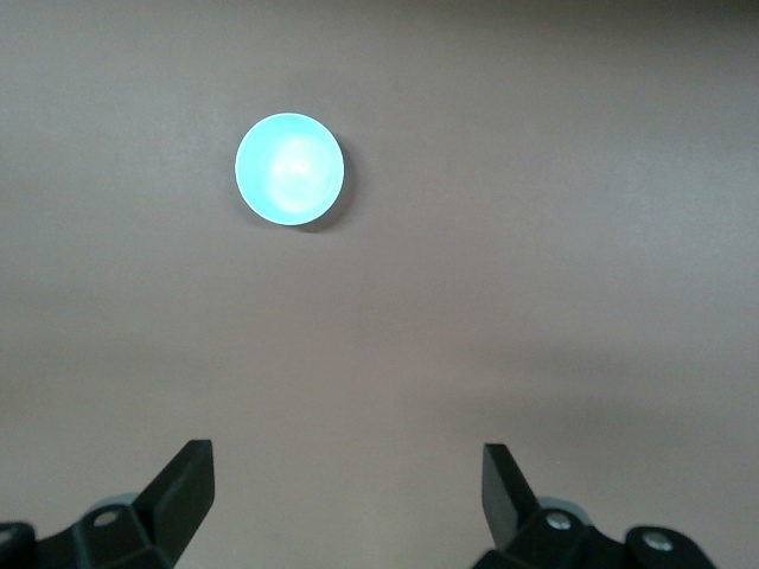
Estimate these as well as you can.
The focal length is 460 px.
true width of the blue bowl at <288, 165> - 0.120 meters
measured depth of the blue bowl at <288, 165> - 0.534 meters
